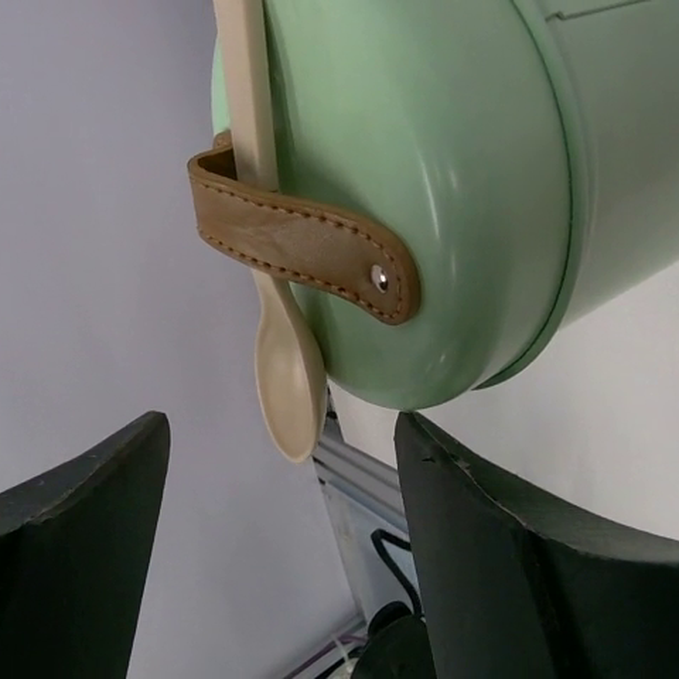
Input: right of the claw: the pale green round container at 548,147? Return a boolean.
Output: true
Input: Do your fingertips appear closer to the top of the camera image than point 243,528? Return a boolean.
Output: true
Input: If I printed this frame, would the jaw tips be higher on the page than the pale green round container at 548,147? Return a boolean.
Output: false
